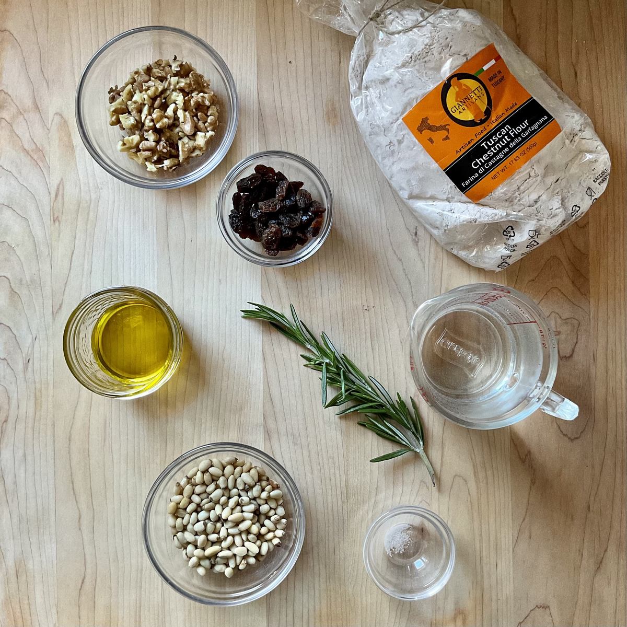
depth from camera for the bowl of chopped walnut at x=157, y=107
A: 12.1 in
B: 21.7 in
B

Camera-to-small glass bowl at x=119, y=71 range?
A: 11.4 in
B: 86.4 in
C: 22.4 in
D: 44.0 in
C

Please report the distance between the lens and the glass measuring cup.
A: 10.3 in
B: 21.9 in
B

For this image, determine the depth of point x=16, y=116.
A: 6.6 in
B: 9.9 in
C: 14.8 in
D: 22.2 in
D

